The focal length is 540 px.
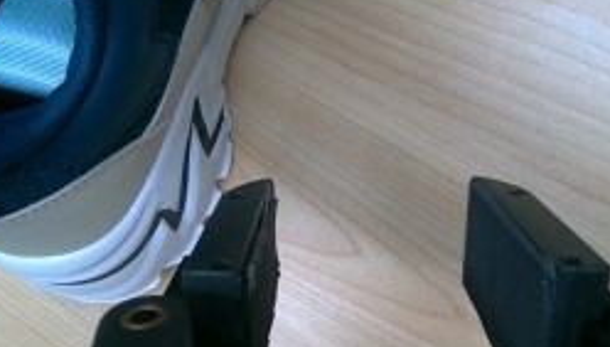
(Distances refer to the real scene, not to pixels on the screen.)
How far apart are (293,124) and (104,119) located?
7.7cm

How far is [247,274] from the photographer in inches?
2.96

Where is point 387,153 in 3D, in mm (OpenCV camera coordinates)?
(28, -7, 182)

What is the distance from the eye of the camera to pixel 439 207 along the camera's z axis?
0.581ft

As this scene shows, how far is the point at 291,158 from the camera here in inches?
7.40

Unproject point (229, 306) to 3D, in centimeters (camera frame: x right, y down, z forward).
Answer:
(-1.0, 1.8, 7.4)

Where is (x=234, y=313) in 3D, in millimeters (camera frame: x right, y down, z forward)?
(-10, 20, 75)

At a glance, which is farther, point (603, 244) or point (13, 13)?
point (603, 244)

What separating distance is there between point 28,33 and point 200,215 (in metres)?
0.076

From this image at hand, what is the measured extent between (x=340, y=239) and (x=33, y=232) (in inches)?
3.66

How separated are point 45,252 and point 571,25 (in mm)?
176

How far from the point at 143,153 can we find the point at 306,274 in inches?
2.74

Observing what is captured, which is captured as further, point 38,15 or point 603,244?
point 603,244

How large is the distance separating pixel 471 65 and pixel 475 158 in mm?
32

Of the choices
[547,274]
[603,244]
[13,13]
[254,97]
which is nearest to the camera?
[547,274]

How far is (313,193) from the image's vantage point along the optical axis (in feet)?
0.609

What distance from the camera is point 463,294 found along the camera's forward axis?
17.3 cm

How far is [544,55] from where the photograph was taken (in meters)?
0.174

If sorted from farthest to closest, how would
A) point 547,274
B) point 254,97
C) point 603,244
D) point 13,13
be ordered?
point 254,97, point 603,244, point 13,13, point 547,274

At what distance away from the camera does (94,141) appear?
12.5 centimetres

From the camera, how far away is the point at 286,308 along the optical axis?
7.26 inches

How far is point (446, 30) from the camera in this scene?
0.594ft

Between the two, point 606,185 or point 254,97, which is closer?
point 606,185
